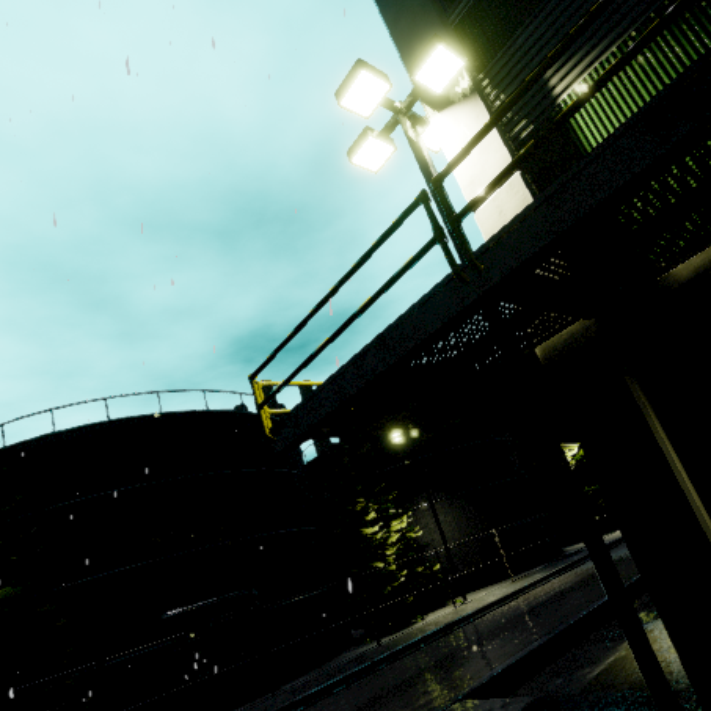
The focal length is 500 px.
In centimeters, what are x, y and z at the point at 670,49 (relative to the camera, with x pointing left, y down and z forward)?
(-384, -368, 623)

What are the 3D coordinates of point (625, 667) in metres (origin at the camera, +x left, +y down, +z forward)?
(-4.95, 5.73, 8.47)

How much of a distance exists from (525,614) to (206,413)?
16.1 meters

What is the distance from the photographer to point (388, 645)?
2044cm

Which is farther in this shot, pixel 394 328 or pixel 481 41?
pixel 481 41

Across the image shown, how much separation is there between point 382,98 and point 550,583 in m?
22.8

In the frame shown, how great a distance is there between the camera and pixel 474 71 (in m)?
8.52

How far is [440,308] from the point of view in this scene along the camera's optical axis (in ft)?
16.2

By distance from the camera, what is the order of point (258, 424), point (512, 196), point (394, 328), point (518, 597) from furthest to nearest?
point (258, 424) > point (518, 597) > point (512, 196) > point (394, 328)

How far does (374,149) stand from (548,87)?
10.4 ft

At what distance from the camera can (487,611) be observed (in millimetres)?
20481

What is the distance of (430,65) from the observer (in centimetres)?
831

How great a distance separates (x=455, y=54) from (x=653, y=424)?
635 cm

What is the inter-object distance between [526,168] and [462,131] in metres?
1.38

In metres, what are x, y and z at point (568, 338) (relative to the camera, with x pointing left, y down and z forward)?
(-2.92, -0.22, 6.75)

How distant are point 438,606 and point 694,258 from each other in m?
27.8

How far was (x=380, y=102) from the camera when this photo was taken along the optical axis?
8.64 metres

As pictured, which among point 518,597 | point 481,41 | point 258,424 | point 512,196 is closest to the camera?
point 512,196

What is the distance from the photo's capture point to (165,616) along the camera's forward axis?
18.4 meters

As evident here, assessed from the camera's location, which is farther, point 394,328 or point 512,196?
point 512,196

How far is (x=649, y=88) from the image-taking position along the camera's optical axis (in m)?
6.40

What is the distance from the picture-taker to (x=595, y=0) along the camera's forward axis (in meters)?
7.02

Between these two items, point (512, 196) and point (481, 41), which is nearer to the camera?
point (512, 196)
